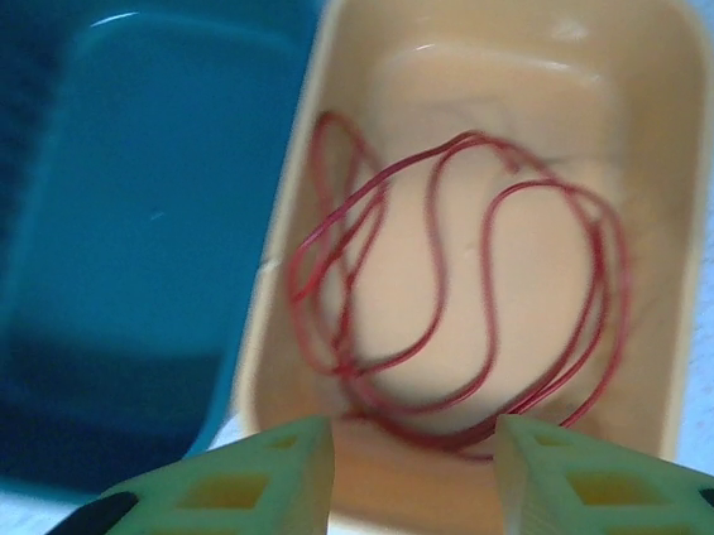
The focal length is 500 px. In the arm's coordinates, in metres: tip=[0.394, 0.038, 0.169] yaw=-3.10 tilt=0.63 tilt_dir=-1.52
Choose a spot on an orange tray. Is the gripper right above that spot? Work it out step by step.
Orange tray: at (544, 88)
Going straight down, the gripper lands at: (413, 381)
Error right in the picture ≈ 0.070 m
Error up in the picture ≈ 0.150 m
Picture right, in the arm's axes = (cos(yaw), sin(yaw)) = (cos(-3.10), sin(-3.10)) = (-0.999, -0.042)
Picture up, in the arm's axes = (-sin(yaw), cos(yaw)) = (0.042, -0.999)
Move = error right × picture right + error up × picture up = 0.070 × (-0.999, -0.042) + 0.150 × (0.042, -0.999) = (-0.064, -0.153) m
Target = tip + move = (0.394, 0.038) + (-0.064, -0.153) = (0.330, -0.115) m
Length of the move = √((-0.064)² + (-0.153)²) = 0.166 m
Lined up (within 0.02 m)? 0.166 ≥ 0.02, so no
